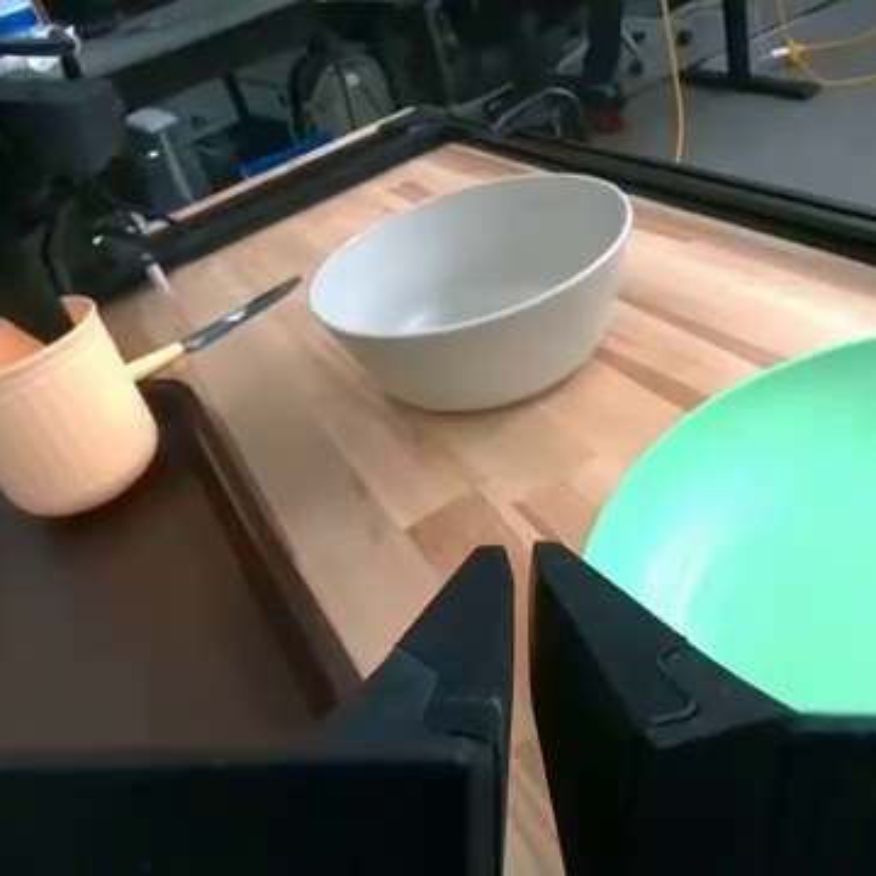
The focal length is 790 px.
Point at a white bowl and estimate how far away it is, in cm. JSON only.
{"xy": [463, 295], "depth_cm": 48.2}
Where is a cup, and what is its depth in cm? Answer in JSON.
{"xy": [42, 402], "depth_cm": 38.4}
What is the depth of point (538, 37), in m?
3.22
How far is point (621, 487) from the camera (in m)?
0.27
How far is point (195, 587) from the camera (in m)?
0.35
